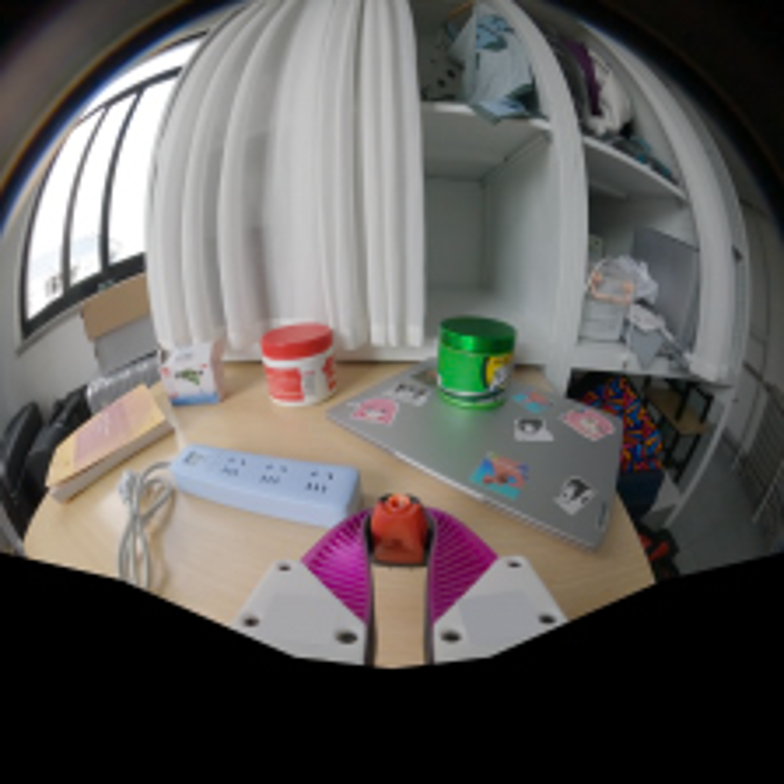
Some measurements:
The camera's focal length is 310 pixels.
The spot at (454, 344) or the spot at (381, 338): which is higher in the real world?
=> spot at (454, 344)
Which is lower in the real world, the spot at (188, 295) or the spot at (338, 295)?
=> spot at (338, 295)
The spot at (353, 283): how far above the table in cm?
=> 14.2
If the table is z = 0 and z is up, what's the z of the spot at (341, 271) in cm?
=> 16.0
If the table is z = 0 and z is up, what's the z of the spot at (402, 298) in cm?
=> 11.7
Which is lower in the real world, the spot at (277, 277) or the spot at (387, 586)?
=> spot at (387, 586)
